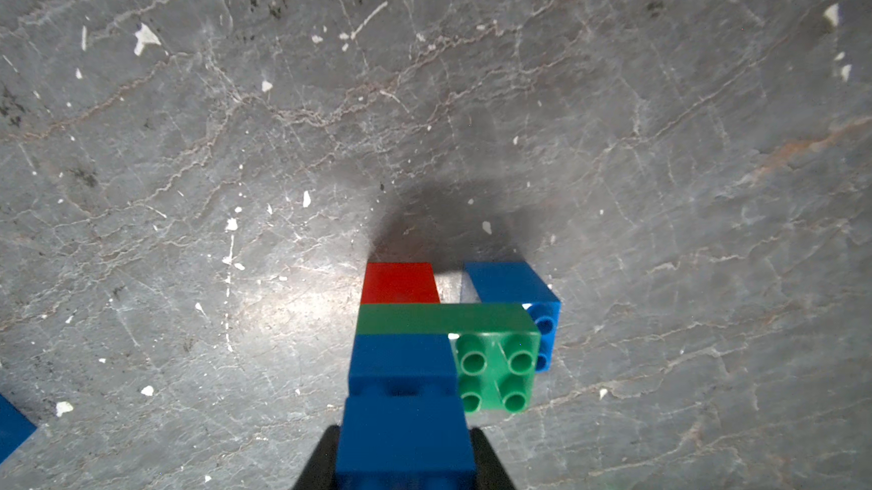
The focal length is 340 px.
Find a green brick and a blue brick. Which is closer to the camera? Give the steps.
Green brick: pixel (497, 344), depth: about 11.6 cm
Blue brick: pixel (423, 453), depth: about 7.4 cm
Depths: 7.4 < 11.6
Answer: blue brick
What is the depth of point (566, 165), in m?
0.153
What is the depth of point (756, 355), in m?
0.197
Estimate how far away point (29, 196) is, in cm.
15.1
